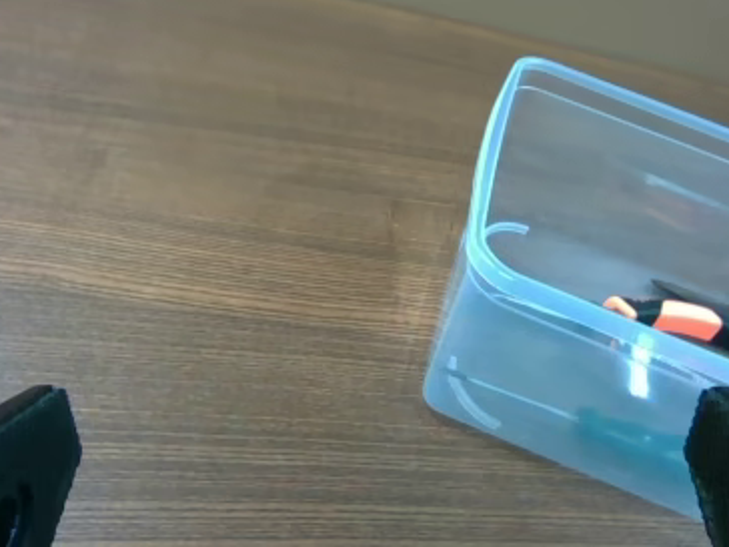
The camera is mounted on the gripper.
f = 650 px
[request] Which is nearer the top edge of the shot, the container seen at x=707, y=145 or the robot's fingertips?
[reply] The container seen at x=707, y=145
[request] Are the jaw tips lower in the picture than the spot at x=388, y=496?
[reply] No
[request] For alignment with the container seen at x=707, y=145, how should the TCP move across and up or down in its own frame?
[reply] 17.5 cm right, 6.3 cm down
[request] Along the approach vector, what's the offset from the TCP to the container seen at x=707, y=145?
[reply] Around 26.0 cm
